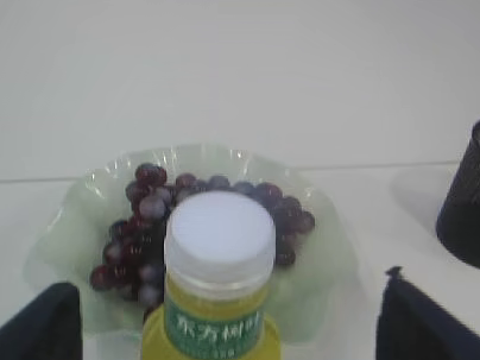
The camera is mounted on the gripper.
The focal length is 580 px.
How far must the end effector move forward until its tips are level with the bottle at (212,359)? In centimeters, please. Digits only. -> 8.6
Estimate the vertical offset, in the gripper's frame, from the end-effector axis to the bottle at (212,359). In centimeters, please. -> down: 7.9
